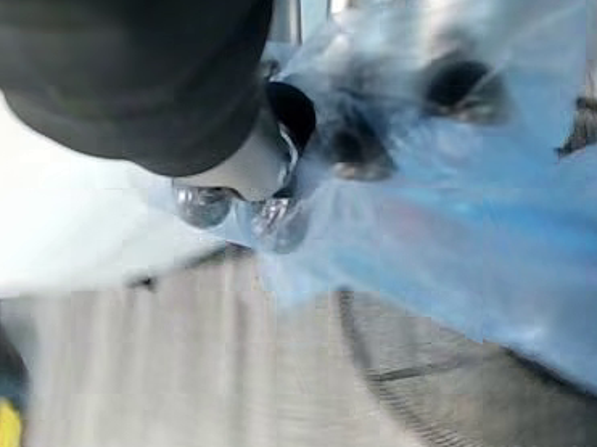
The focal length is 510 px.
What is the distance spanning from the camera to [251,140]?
8.2 cm

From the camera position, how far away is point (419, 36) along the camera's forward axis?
0.357ft

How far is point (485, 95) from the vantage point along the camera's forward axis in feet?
0.43

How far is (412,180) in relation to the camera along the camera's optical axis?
134 millimetres

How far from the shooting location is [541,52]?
147mm

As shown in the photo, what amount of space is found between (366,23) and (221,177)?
0.05 metres

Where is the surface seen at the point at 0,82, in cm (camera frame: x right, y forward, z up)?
(-3.1, 4.9, 1.5)

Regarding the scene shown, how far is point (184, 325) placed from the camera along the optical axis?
821mm

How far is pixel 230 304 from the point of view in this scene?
0.77 m

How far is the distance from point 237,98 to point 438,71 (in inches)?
2.56

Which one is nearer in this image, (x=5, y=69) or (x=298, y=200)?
(x=5, y=69)

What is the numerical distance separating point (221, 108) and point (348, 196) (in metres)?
0.07

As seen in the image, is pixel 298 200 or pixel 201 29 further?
pixel 298 200

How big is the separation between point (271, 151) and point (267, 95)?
1.0cm

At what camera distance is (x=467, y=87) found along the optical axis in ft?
0.39

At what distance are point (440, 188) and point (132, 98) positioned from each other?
0.12 metres

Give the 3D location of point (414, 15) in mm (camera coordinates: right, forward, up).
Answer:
(24, 105, 44)

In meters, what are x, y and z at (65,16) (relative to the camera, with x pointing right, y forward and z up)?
(-0.021, 0.042, 0.018)

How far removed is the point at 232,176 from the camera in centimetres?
8.7
